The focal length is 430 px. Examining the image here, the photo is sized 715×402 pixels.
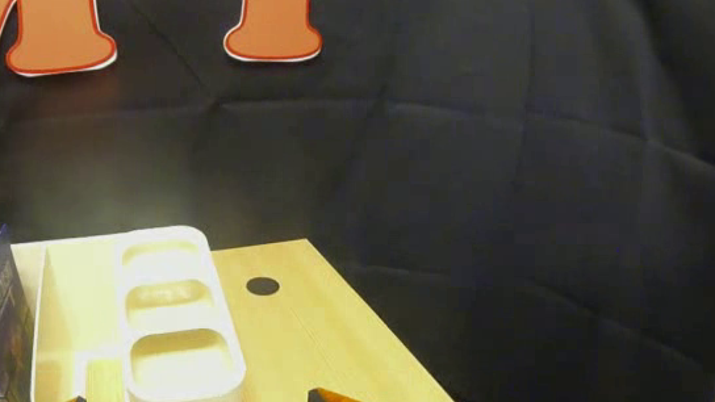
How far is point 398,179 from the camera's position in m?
0.898

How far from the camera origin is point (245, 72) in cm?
61.5

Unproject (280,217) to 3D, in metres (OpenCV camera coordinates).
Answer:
(-0.147, 0.036, 0.800)

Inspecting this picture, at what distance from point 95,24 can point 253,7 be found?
0.235 metres

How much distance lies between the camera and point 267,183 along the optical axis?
2.436 feet

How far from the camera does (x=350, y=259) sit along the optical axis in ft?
3.184

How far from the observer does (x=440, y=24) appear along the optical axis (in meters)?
0.776

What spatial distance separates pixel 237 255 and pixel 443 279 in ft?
1.543

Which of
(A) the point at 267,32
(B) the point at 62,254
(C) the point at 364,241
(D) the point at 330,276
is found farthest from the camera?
(C) the point at 364,241

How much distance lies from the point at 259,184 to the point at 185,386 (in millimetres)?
487

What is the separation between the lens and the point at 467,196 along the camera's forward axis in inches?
34.32

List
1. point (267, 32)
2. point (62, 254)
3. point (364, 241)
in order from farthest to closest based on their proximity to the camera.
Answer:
point (364, 241), point (267, 32), point (62, 254)

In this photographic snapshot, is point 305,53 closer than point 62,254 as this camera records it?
No

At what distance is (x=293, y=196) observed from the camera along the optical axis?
0.790 m

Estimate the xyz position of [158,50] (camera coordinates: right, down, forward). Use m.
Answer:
(-0.263, -0.251, 0.519)

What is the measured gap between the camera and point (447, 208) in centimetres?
89.3

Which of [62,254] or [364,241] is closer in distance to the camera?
[62,254]

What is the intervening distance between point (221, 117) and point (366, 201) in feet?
1.259

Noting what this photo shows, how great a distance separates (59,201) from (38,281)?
22.0 cm

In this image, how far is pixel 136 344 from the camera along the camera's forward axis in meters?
0.310

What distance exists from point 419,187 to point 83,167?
651mm

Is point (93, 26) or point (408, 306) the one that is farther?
point (408, 306)

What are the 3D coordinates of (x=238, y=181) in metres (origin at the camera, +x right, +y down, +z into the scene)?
(-0.204, -0.038, 0.706)
